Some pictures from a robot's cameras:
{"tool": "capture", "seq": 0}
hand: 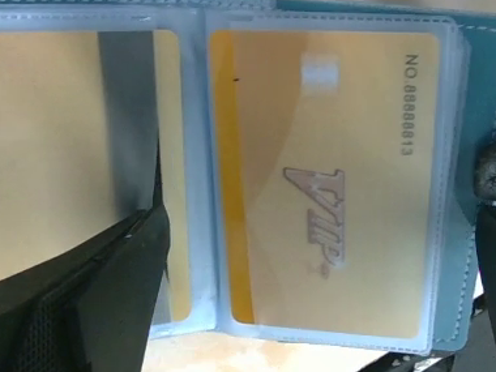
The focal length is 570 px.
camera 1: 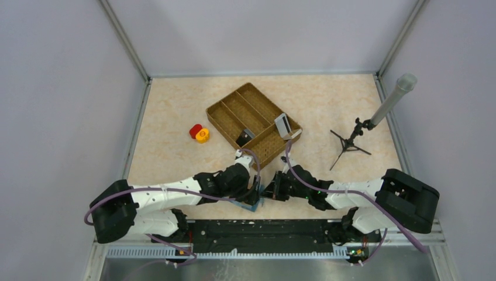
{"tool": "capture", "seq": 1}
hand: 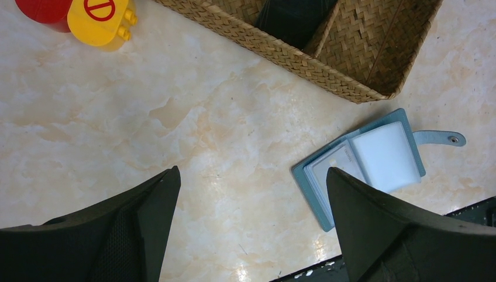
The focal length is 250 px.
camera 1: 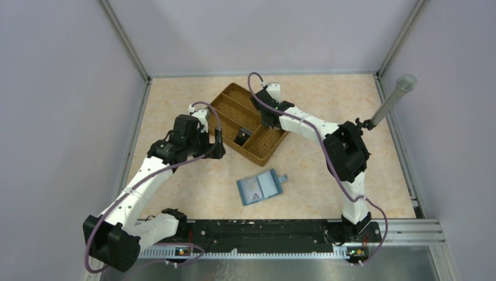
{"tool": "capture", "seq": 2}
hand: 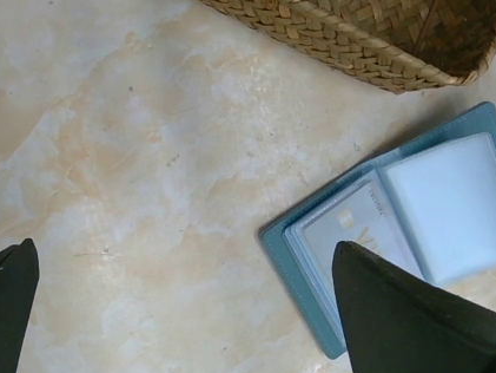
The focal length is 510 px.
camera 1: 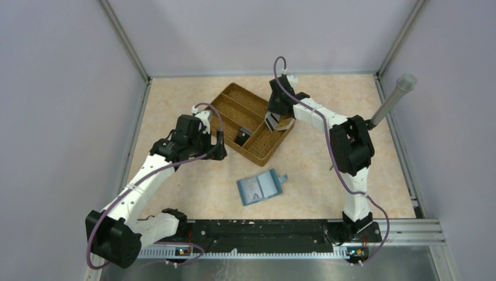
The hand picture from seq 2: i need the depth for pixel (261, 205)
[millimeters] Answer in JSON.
{"value_mm": 304}

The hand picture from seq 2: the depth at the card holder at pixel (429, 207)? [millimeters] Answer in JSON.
{"value_mm": 322}

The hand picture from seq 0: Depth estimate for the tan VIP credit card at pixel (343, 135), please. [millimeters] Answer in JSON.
{"value_mm": 135}

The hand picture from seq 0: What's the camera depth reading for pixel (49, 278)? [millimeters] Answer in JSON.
{"value_mm": 101}

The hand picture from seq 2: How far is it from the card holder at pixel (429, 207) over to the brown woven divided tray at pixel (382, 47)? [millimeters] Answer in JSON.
{"value_mm": 121}

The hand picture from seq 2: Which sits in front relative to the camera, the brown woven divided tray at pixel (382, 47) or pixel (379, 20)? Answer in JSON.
{"value": "brown woven divided tray at pixel (382, 47)"}

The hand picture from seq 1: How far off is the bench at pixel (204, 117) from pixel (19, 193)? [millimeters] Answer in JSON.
{"value_mm": 199}

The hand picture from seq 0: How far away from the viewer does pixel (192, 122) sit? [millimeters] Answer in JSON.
{"value_mm": 147}

